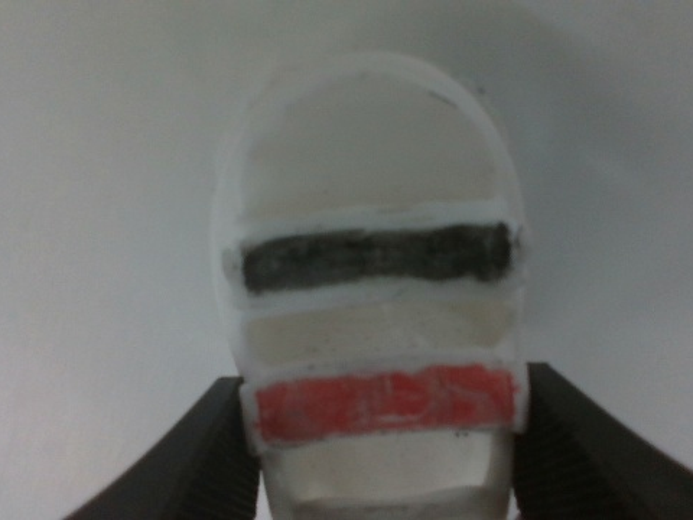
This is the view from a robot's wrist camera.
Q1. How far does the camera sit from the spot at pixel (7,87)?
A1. 5.3 in

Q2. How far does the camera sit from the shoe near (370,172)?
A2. 4.0 in

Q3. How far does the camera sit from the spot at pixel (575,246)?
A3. 5.8 in

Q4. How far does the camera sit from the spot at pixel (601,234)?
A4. 5.8 in

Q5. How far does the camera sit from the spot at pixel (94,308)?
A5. 6.1 in

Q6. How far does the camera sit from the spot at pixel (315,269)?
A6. 3.9 in

